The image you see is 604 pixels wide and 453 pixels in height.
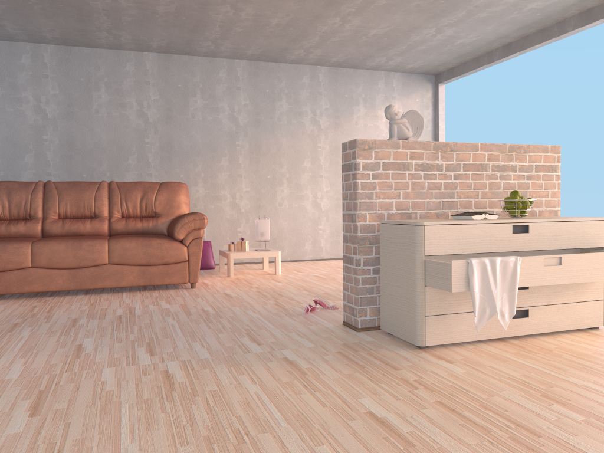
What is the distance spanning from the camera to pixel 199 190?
6.19 metres

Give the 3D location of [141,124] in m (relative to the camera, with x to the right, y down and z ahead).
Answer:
(-1.83, -1.16, 5.95)

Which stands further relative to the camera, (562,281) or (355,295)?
(355,295)

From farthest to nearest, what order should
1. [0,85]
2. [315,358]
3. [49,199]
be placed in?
[0,85] > [49,199] > [315,358]

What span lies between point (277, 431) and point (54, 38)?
522cm

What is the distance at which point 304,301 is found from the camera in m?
3.84

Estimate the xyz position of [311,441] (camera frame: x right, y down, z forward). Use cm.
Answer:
(3, 63, 154)

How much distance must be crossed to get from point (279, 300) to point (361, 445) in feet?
7.83

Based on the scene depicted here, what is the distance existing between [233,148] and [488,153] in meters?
3.76

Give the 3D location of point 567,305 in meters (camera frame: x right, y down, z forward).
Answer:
(1.41, 0.42, 2.77)

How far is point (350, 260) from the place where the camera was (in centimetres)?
295

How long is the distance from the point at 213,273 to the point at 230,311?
2.11 m

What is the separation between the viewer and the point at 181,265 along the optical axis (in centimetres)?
444

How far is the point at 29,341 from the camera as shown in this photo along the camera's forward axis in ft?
9.07

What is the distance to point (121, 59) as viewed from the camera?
586 centimetres

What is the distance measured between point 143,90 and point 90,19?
3.76 ft

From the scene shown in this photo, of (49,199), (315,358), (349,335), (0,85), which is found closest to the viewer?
(315,358)

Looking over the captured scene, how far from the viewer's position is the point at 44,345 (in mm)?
2664

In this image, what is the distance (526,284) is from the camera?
241cm

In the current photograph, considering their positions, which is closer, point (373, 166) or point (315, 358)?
point (315, 358)

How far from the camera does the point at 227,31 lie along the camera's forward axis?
528 centimetres

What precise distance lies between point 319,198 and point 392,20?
2.41 metres

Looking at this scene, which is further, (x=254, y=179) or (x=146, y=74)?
(x=254, y=179)
